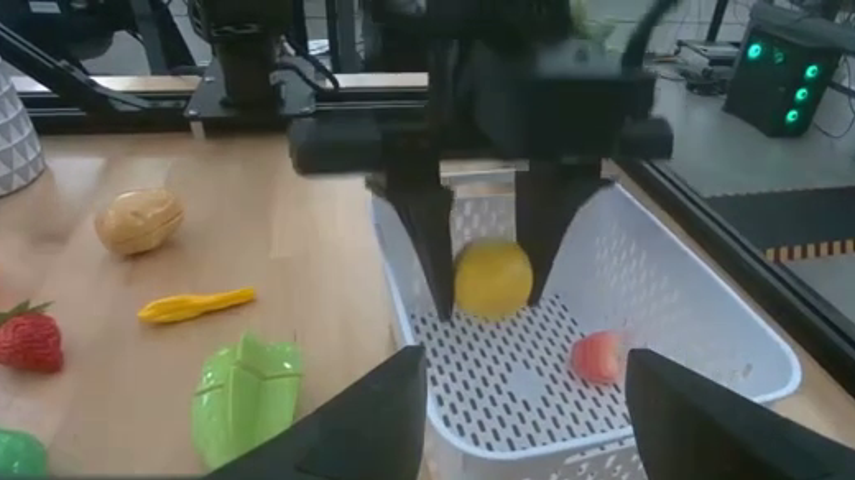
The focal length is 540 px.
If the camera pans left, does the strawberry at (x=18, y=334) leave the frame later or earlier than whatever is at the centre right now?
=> later
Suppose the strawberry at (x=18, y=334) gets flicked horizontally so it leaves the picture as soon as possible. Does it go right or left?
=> left
